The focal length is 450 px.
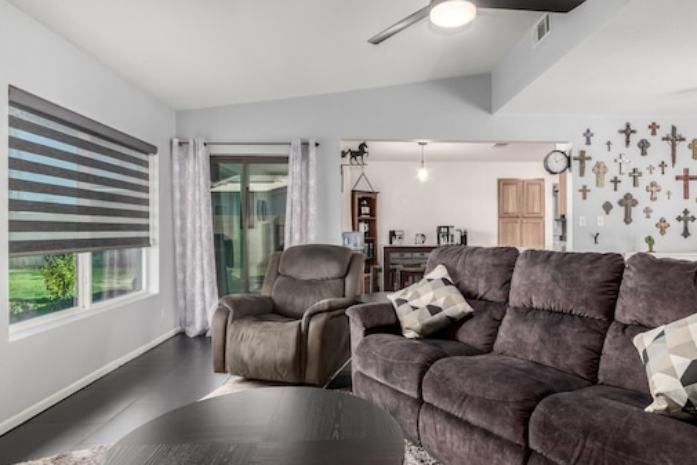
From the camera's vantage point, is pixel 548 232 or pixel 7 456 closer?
pixel 7 456

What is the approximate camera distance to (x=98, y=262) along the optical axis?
3873 millimetres

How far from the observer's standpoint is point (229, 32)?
10.8 feet

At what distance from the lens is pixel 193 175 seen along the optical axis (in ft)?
16.0

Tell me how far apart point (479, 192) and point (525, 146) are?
1867 mm

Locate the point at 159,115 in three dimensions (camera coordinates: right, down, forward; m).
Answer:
(-1.91, -1.19, 4.67)

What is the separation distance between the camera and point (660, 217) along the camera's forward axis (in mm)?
4787

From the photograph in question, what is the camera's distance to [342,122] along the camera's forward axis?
4.98m

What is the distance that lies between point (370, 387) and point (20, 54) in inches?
113

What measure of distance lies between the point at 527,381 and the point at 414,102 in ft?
12.3

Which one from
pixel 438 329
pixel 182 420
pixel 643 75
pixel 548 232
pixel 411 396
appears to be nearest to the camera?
pixel 182 420

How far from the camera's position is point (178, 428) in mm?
1582

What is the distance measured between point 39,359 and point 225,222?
2453mm

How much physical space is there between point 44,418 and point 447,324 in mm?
2488

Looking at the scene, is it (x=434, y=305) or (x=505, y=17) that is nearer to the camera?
(x=434, y=305)

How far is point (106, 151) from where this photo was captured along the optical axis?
12.5 ft

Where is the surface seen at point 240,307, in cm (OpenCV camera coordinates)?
(-80, 56, 341)

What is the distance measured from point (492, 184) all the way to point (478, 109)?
377 cm

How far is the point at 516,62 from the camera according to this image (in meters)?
4.13

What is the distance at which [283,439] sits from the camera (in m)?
1.47

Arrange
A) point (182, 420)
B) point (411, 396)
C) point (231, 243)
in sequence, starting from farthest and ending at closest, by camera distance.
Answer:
1. point (231, 243)
2. point (411, 396)
3. point (182, 420)

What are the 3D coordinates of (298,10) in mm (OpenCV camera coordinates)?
(-331, -1503, 3068)

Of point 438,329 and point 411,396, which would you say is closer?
point 411,396
